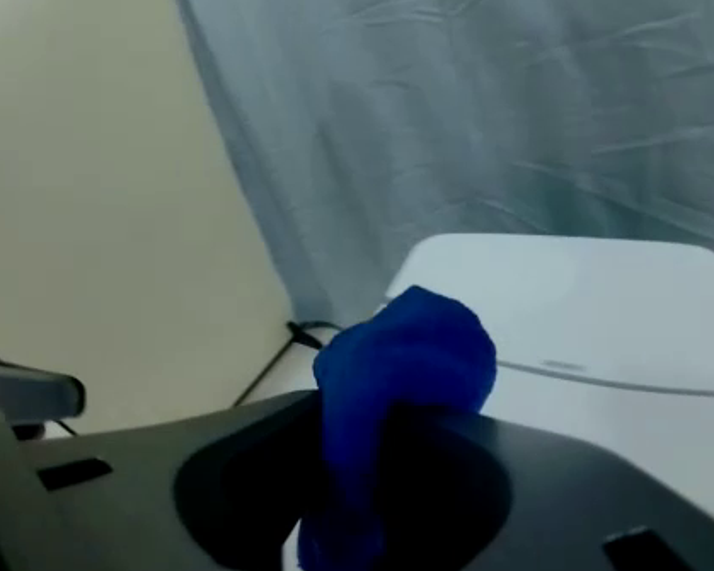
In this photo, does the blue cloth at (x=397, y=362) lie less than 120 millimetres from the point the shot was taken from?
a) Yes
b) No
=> a) Yes
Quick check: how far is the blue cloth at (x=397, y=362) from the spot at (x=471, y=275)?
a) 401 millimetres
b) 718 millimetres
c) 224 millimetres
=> c) 224 millimetres
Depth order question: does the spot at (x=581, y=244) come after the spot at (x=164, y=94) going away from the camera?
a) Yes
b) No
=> b) No
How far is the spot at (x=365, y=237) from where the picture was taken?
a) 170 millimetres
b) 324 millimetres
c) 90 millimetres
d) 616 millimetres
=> d) 616 millimetres
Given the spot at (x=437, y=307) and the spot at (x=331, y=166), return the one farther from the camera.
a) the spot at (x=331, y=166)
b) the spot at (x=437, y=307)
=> a) the spot at (x=331, y=166)
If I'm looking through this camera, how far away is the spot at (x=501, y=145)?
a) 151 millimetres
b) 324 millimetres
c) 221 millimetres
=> b) 324 millimetres
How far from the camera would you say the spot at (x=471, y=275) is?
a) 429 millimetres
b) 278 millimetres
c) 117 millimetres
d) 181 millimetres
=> b) 278 millimetres
